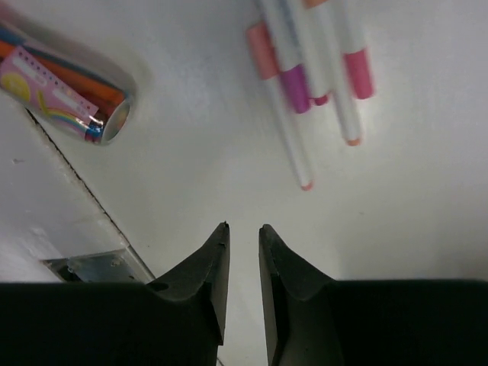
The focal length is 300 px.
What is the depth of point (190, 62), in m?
0.199
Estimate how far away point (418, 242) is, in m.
0.259
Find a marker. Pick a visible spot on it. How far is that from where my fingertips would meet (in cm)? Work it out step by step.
Where the fingertips would meet: at (243, 230), depth ≈ 14.9 cm
Marker: at (258, 36), depth ≈ 18.1 cm
Ahead = object depth - fingertip depth = 18.1 - 14.9 = 3.2 cm
Right of the fingertips ≈ 0.8 cm
Down from the fingertips ≈ -11.3 cm
Total distance = sqrt(ahead^2 + right^2 + down^2) = sqrt(3.2^2 + 0.8^2 + (-11.3)^2) = 11.8 cm
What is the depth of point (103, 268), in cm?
31.4
